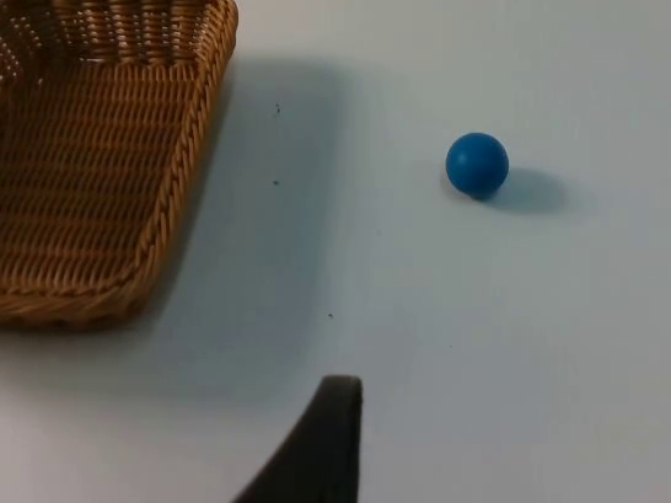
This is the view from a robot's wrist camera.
Input: Can you tell how far the ball at x=478, y=165 is from the camera?
Output: 19.0 inches
Input: teleop here, will the ball at x=478, y=165 fit between the pads at 0.79 inches open? Write 1 for yes and 0 for no.
Output: 0
Input: From the camera, how far is the basket at x=100, y=134?
Output: 20.9 inches
